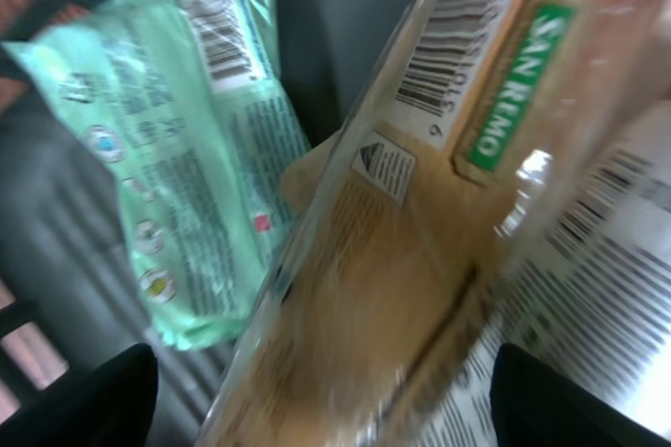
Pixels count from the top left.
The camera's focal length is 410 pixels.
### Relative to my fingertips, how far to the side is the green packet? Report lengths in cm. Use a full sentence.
Compared with the fingertips, the green packet sits off to the side by 4.9 centimetres left.

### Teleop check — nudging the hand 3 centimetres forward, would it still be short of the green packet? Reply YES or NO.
YES.

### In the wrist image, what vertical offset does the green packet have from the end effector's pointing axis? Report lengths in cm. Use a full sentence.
Measured in the wrist cam image, the green packet's vertical distance from the end effector's aim line is 6.0 centimetres up.

